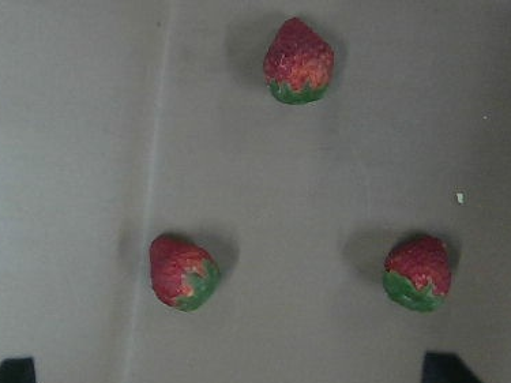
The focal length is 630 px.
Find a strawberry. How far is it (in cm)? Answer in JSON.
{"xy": [299, 63], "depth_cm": 27.7}
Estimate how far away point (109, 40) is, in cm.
30.3
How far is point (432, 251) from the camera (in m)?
0.302
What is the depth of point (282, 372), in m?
0.332
